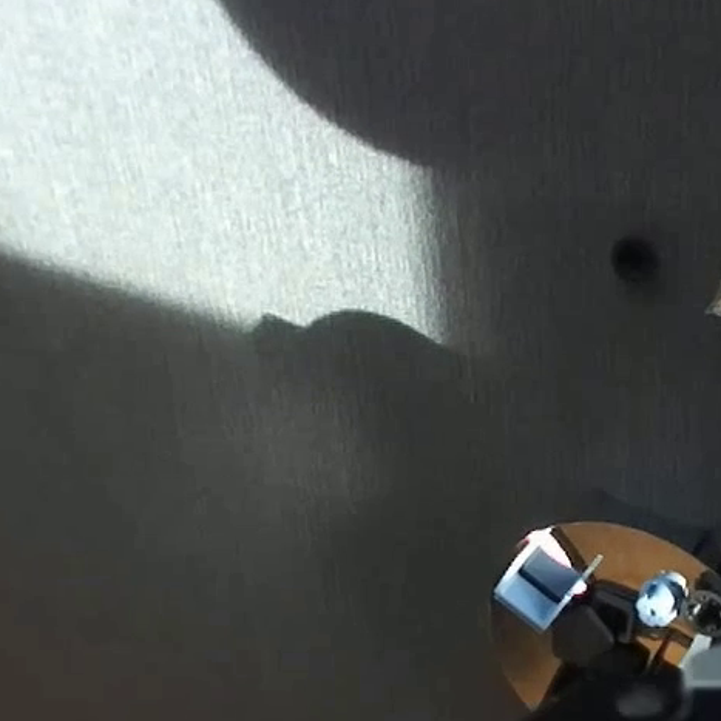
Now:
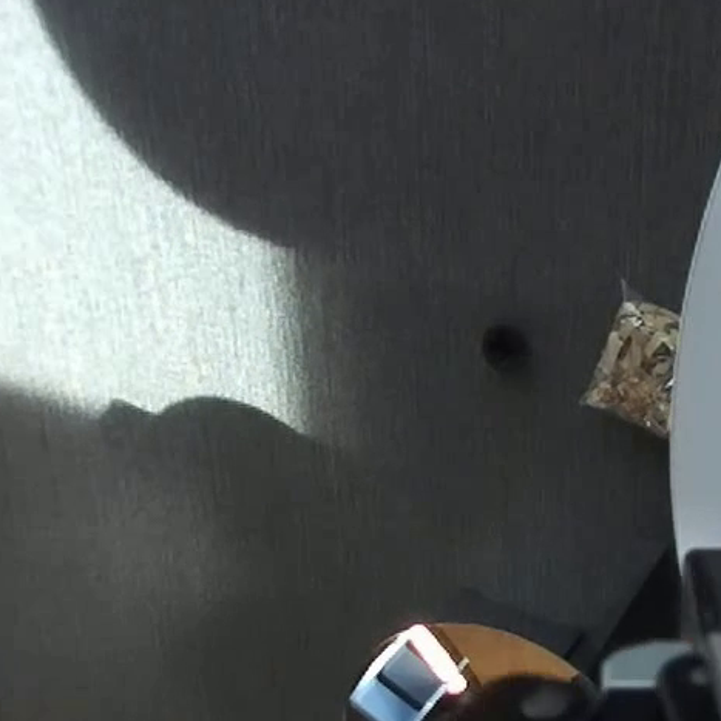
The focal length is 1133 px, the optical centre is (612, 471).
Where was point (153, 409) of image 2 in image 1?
[301, 323]
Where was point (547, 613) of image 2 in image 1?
[673, 513]
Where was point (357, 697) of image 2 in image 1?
[501, 590]
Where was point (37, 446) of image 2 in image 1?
[196, 359]
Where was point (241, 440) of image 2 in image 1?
[383, 351]
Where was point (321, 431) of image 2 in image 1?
[458, 341]
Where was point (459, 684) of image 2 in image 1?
[594, 579]
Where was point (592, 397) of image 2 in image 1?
[718, 306]
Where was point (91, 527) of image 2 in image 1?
[247, 433]
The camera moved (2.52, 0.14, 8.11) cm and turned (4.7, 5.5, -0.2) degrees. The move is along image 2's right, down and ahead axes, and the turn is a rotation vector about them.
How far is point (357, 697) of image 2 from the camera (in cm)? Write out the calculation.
Match in image 1: (501, 590)
Lens distortion: small
Corrected for the turn = (501, 590) rotated by (-4.7, -5.5, 0.2) degrees = (387, 687)
Parallax in x = 387 - 357 = 30 px
Pixels from centre = 387 - 612 = -225 px
Depth = (focal length * move right - pixels from centre * move ahead) / parallax = (1133 * 2.52 - (-225) * 8.11) / 30 = (2855.16 - (-1824.75)) / 30 = 4679.91 / 30 = 156.0 cm
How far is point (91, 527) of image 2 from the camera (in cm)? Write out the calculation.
Match in image 1: (247, 433)
Lens distortion: small
Corrected for the turn = (247, 433) rotated by (-4.7, -5.5, 0.2) degrees = (122, 525)
Parallax in x = 122 - 91 = 31 px
Pixels from centre = 122 - 612 = -490 px
Depth = (focal length * move right - pixels from centre * move ahead) / parallax = (1133 * 2.52 - (-490) * 8.11) / 31 = (2855.16 - (-3973.9)) / 31 = 6829.06 / 31 = 220.3 cm
